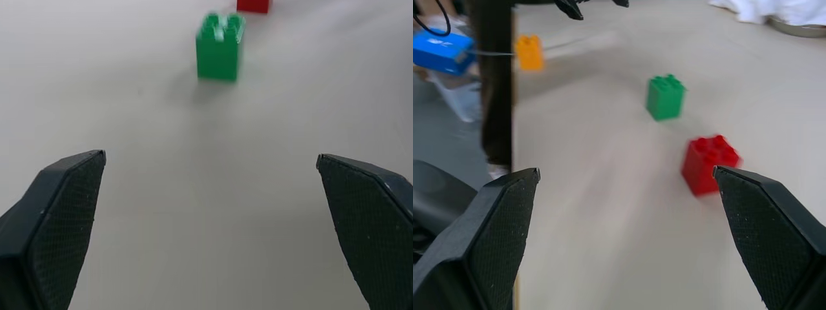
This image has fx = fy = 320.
What is the distance between the camera and the green cube at x=219, y=46? Round it. Don't use digits. Twenty-three centimetres
Checking: how far is the spot at pixel x=412, y=204 from my camera right now? Round it. Don't use digits. Seven centimetres
Report the depth value at the spot at pixel x=212, y=55. Round it. Don't use digits. Twenty-four centimetres
what is distance of the spot at pixel x=359, y=210 to the camera
Round it. Don't use digits. Eight centimetres
For this image, determine the depth of the spot at pixel x=82, y=210. Round it. Don't use digits. Eight centimetres
From where the camera stands, is the spot at pixel x=376, y=296 or the spot at pixel x=333, y=198 closer? The spot at pixel x=376, y=296
Camera-to-spot at pixel x=388, y=288 range? Round it. Don't use digits. Seven centimetres
how far is the spot at pixel x=359, y=210 from the green cube at x=219, y=46 in real life
Round it. Don't use digits. Eighteen centimetres
